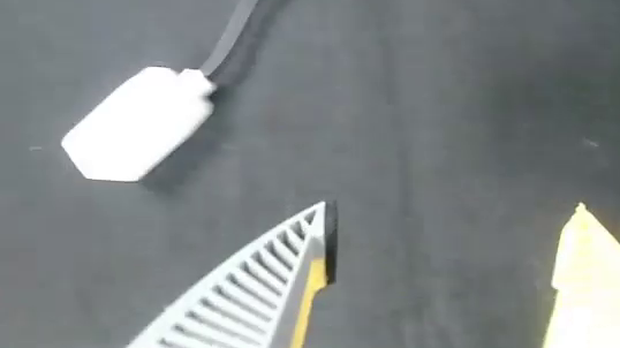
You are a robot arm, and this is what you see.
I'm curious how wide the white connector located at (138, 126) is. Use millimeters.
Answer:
36mm
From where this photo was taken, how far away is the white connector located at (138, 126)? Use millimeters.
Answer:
211mm
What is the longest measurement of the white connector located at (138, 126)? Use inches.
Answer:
2.5in
